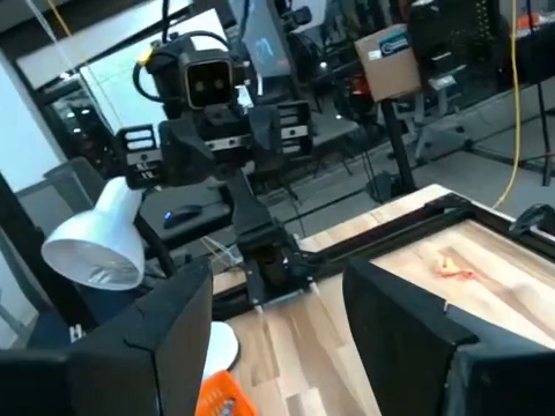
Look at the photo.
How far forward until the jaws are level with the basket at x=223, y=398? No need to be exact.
27 cm.
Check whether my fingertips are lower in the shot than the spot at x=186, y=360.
No.
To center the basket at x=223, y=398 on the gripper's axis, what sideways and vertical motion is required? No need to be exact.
Left 4 cm; down 35 cm.
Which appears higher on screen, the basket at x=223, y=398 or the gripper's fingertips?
The gripper's fingertips.
